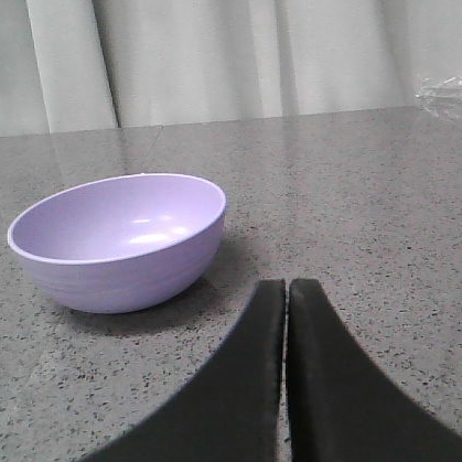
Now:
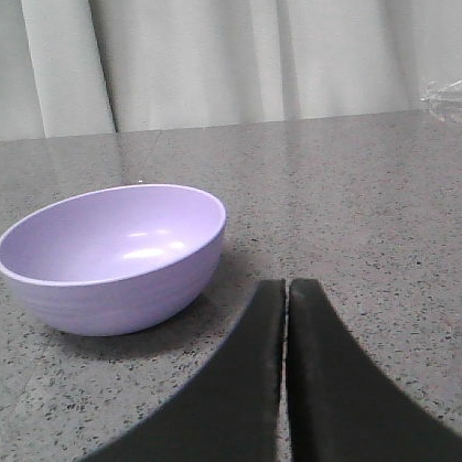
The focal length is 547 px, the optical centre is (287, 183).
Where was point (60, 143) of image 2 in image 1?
[64, 138]
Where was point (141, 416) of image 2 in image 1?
[147, 384]
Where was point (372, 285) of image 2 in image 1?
[364, 268]
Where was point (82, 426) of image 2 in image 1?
[92, 393]
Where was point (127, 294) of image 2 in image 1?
[133, 272]
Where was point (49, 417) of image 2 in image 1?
[61, 386]
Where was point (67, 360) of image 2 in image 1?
[77, 335]
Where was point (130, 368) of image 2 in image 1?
[136, 343]
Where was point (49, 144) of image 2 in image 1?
[53, 139]
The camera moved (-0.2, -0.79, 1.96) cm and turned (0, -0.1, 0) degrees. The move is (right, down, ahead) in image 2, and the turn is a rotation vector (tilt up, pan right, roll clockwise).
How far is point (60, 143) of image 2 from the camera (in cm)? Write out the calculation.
In image 1: (64, 138)
Lens distortion: small
With the camera's turn undone = (64, 138) rotated by (0, 0.1, 0) degrees = (65, 138)
Disparity in x = 65 - 60 = 5 px, too small to triangulate
Estimated depth ~ 72.4 cm
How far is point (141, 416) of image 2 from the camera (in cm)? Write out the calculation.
In image 1: (147, 384)
Lens distortion: small
With the camera's turn undone = (147, 384) rotated by (0, 0.1, 0) degrees = (148, 384)
Disparity in y = 384 - 416 = -32 px
Pixels from centre = 384 - 183 = 201 px
Depth = (focal length * move down - pixels from centre * move ahead) / disparity = (547 * (-0.79) - 201 * 1.96) / (-32) = (-432.13 - 393.96) / (-32) = -826.09 / (-32) = 25.8 cm
